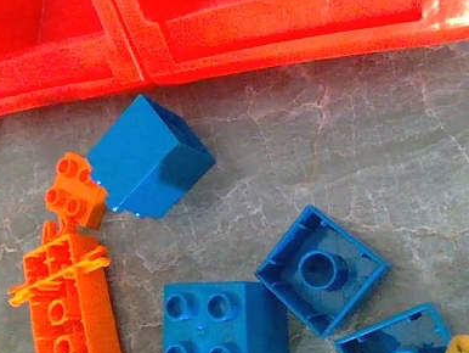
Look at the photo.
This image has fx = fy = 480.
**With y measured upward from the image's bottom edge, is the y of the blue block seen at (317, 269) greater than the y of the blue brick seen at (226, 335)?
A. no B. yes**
B

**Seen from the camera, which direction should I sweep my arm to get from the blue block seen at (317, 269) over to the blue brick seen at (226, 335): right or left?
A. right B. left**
B

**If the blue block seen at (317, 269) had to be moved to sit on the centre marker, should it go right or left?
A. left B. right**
A

